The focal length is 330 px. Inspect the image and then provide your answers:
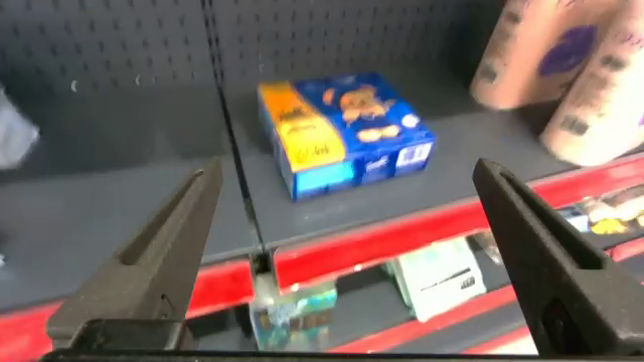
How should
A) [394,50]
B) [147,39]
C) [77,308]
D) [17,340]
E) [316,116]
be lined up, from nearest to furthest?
[77,308] < [17,340] < [316,116] < [147,39] < [394,50]

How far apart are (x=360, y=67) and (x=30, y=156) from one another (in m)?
0.460

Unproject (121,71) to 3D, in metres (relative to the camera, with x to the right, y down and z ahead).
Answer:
(-0.267, -0.144, 0.435)

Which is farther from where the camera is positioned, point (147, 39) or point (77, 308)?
point (147, 39)

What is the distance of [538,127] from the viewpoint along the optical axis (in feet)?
1.542

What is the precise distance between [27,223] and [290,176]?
0.791 feet

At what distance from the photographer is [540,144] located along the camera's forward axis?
44.3 cm

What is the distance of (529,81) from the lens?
47.5 centimetres

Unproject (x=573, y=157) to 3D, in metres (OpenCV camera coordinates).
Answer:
(0.315, -0.029, 0.416)

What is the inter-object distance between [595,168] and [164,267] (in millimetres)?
517

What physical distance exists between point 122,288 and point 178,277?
1.8cm

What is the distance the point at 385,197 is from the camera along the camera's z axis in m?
0.356

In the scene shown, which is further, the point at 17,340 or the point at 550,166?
the point at 550,166

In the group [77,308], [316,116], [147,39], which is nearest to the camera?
[77,308]

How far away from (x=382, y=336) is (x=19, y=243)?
23.41 inches

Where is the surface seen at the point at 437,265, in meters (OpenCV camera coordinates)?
(0.244, 0.183, 0.705)

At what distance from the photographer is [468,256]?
0.724m

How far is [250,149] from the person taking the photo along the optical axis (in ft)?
1.277

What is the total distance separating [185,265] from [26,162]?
0.377 m

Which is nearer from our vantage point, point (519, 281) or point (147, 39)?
point (519, 281)

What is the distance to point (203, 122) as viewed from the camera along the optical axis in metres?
0.417

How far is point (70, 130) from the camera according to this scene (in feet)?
1.269

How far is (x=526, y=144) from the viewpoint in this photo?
0.441m
